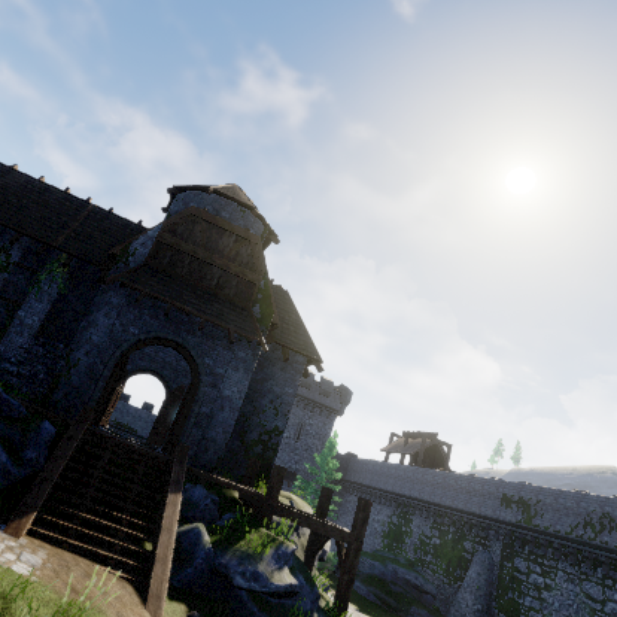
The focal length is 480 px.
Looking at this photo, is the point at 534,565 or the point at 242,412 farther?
the point at 534,565

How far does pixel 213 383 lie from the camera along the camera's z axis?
17532 millimetres

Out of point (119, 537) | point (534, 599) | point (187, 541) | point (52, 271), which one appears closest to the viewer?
point (119, 537)

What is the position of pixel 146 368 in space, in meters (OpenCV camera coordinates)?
(-9.55, 3.43, 27.39)

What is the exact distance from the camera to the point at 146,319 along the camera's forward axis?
56.1 feet

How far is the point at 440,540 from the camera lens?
40.4 metres

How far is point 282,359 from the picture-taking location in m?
21.8

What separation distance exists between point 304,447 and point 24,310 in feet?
134

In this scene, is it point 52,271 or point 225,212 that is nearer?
point 52,271

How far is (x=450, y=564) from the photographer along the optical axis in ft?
126

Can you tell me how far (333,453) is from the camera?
47.2 meters

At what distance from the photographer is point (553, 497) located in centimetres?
3217

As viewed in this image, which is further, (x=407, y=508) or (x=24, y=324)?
(x=407, y=508)

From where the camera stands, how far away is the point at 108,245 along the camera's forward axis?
797 inches

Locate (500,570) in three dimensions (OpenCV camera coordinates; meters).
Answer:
(12.13, 16.77, 34.41)

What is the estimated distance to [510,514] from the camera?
34.6 meters

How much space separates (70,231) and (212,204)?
6.60 metres

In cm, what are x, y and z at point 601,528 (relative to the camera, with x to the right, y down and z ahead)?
(1549, 1161, 2883)

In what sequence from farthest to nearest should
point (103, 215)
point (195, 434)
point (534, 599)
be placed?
point (534, 599)
point (103, 215)
point (195, 434)

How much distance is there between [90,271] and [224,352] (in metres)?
7.12

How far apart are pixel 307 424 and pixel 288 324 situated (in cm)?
3487

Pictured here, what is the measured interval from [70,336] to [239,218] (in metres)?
9.37

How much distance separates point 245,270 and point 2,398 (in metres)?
9.63
